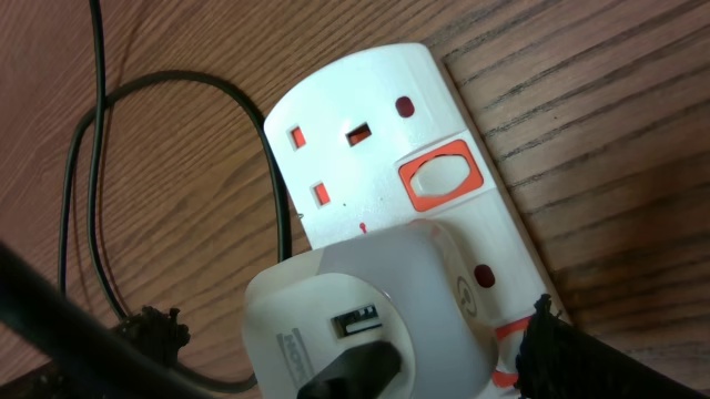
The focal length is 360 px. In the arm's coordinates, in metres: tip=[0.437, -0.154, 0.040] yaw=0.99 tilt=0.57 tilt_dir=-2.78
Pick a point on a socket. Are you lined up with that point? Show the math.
Socket: pixel (366, 145)
Spot straight below the gripper: (351, 329)
Offset right in the image ≈ -0.008 m (as if seen from straight overhead; perspective puts the point's pixel right of the landing spot)
Offset up in the image ≈ 0.049 m
Image right, in the arm's axes = (cos(yaw), sin(yaw)) = (cos(0.99), sin(0.99)) = (0.549, 0.836)
Image up, in the arm's axes = (-sin(yaw), cos(yaw)) = (-0.836, 0.549)
Move = offset right * image right + offset up * image up = -0.008 * (0.549, 0.836) + 0.049 * (-0.836, 0.549) = (-0.045, 0.020) m
Goal = tip + move = (0.437, -0.154) + (-0.045, 0.020) = (0.392, -0.134) m
Distance to move = sqrt((-0.045)^2 + 0.020^2) = 0.049 m
Lined up (within 0.02 m)? 0.049 >= 0.02, so no
